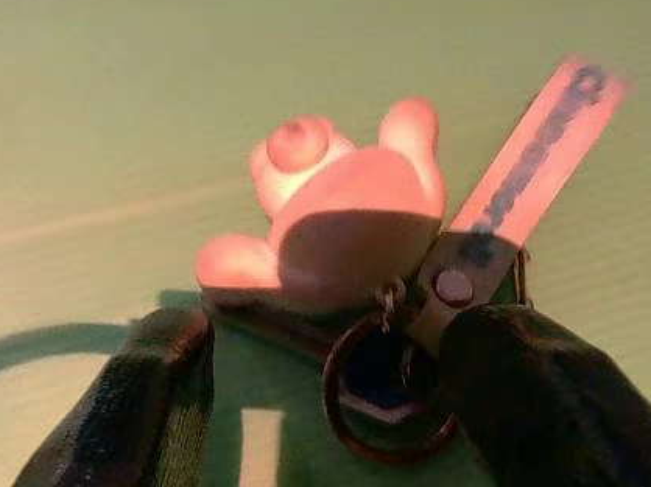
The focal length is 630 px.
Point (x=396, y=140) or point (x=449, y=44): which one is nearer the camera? point (x=396, y=140)
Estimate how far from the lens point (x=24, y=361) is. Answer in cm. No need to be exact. 11
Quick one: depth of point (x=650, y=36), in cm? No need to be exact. 16
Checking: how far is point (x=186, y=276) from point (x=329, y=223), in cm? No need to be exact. 3
